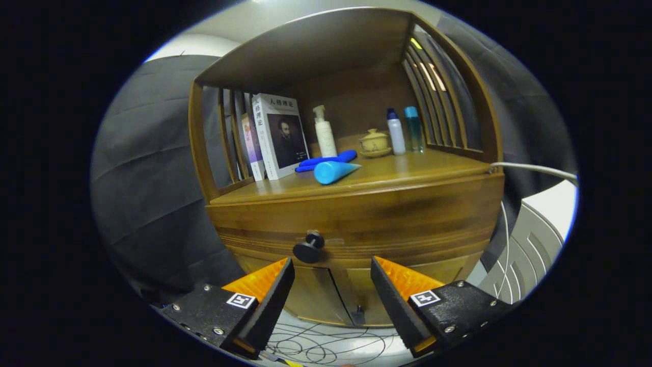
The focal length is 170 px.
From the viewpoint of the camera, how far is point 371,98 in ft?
1.522

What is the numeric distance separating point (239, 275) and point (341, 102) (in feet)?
3.942

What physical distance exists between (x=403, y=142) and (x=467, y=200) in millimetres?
263

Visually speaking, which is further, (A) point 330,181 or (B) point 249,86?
(B) point 249,86

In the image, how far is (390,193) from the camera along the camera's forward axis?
188mm

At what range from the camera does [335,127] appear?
53.4cm

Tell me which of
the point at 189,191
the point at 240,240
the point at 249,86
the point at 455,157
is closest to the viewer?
the point at 455,157

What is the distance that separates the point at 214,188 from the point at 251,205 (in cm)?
15.7

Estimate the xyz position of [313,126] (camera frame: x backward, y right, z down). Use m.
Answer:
(-0.544, -0.062, -0.257)

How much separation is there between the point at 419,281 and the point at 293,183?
0.263 metres

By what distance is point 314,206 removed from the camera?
223mm

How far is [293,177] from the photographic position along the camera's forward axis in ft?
1.244

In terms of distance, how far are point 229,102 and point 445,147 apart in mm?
610

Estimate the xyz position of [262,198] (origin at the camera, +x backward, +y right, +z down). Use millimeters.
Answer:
(-256, -113, 15)

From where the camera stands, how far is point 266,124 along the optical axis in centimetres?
36.9

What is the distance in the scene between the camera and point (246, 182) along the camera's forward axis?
1.414 ft

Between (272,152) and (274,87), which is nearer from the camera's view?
(272,152)

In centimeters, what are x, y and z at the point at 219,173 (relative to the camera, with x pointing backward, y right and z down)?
(-80.1, -63.8, -11.3)

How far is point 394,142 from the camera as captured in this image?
1.268 feet

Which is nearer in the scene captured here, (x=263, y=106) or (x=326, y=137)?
(x=263, y=106)

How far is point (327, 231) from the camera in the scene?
227mm

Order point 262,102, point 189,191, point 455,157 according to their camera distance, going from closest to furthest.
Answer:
point 455,157, point 262,102, point 189,191

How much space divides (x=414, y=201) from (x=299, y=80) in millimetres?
596
